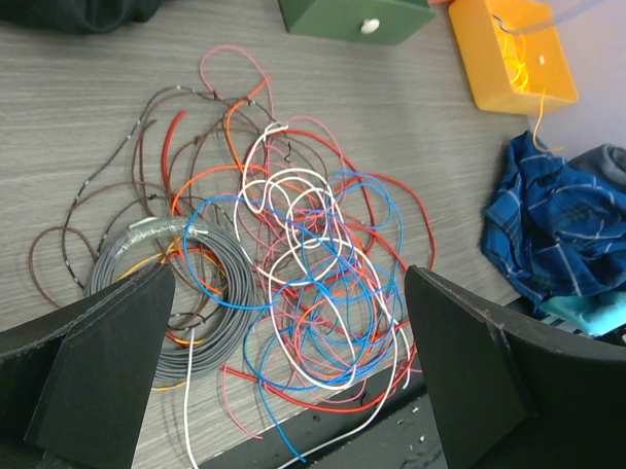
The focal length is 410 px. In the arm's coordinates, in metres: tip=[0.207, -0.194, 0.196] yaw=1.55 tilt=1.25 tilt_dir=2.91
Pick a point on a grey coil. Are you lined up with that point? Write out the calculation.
Grey coil: pixel (221, 340)
Where the gripper would land if it went straight down: (158, 313)
Gap right in the image ≈ 0.045 m
Gap up in the image ≈ -0.019 m
Image right, in the arm's axes = (cos(yaw), sin(yaw)) = (cos(1.55), sin(1.55)) = (0.021, 1.000)
Image up, in the arm's axes = (-sin(yaw), cos(yaw)) = (-1.000, 0.021)
Move = gap right × image right + gap up × image up = 0.045 × (0.021, 1.000) + (-0.019) × (-1.000, 0.021) = (0.020, 0.045) m
New position = tip + move = (0.207, -0.194) + (0.020, 0.045) = (0.227, -0.149) m
Length of the move = √(0.020² + 0.045²) = 0.049 m
Lined up (within 0.02 m)? 0.049 ≥ 0.02, so no
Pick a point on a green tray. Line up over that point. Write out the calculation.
Green tray: pixel (329, 6)
Where the gripper would land if it went straight down: (158, 313)
Gap right in the image ≈ 0.121 m
Gap up in the image ≈ 0.303 m
Image right, in the arm's axes = (cos(yaw), sin(yaw)) = (cos(1.55), sin(1.55)) = (0.021, 1.000)
Image up, in the arm's axes = (-sin(yaw), cos(yaw)) = (-1.000, 0.021)
Move = gap right × image right + gap up × image up = 0.121 × (0.021, 1.000) + 0.303 × (-1.000, 0.021) = (-0.300, 0.127) m
New position = tip + move = (0.207, -0.194) + (-0.300, 0.127) = (-0.093, -0.067) m
Length of the move = √((-0.300)² + 0.127²) = 0.326 m
Lined up already (within 0.02 m)? 0.326 ≥ 0.02, so no
